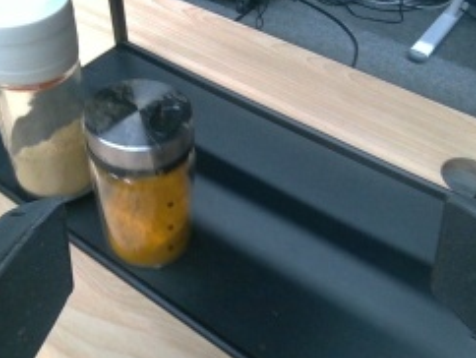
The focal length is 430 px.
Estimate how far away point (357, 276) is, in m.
0.272
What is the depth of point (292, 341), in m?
0.241
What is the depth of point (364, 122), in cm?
38.8
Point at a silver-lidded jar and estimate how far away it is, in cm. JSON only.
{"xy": [138, 111], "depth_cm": 20.2}
